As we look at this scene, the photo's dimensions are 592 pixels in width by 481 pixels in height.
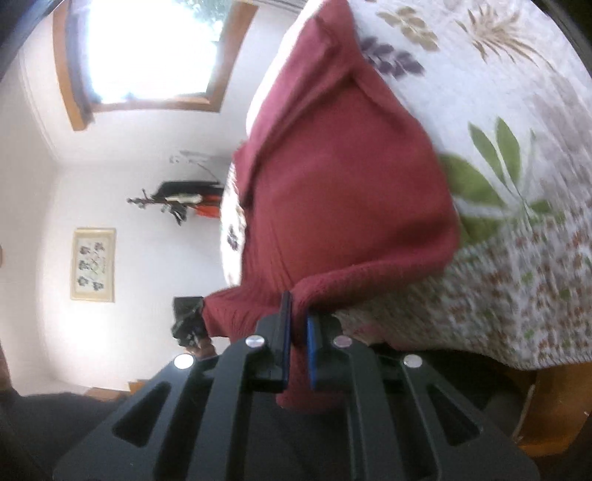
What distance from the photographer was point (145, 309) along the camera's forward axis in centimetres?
215.4

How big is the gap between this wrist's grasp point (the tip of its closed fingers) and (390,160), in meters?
0.135

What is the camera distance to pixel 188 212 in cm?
260.3

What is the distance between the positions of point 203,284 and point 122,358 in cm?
148.3

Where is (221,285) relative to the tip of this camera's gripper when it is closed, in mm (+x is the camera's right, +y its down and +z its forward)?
(-934, 471, 2486)

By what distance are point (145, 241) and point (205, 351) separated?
2416 millimetres

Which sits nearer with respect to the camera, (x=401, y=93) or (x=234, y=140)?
(x=401, y=93)

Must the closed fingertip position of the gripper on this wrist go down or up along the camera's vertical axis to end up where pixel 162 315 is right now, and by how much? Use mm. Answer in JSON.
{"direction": "down", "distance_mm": 805}

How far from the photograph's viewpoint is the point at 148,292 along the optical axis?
2217 millimetres

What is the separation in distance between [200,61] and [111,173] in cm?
189.4

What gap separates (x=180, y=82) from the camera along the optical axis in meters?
1.730

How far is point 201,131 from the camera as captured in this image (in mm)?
2390

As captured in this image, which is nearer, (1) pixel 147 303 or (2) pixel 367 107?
(2) pixel 367 107

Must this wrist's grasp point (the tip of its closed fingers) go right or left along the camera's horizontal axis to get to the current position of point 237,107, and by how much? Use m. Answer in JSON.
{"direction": "left", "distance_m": 0.672}

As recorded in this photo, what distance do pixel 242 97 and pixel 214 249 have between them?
1827mm

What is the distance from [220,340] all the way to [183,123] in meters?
2.610

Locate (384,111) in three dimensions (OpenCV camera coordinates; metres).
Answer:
(0.078, -0.119, 0.168)

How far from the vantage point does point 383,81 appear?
0.157 metres

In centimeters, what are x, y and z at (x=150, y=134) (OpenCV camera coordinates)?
(-185.0, -137.5, 216.4)

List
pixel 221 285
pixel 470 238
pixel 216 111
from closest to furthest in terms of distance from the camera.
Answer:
pixel 470 238, pixel 216 111, pixel 221 285

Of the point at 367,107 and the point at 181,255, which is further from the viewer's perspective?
the point at 181,255

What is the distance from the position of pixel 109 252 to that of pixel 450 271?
312.1 cm

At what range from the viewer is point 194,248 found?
2.555 metres

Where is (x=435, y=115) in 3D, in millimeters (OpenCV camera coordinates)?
(114, -106, 140)

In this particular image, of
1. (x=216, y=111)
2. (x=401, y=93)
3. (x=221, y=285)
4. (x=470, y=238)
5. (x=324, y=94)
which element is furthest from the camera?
(x=221, y=285)

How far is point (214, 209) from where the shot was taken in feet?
8.398

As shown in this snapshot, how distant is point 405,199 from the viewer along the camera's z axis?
157 mm
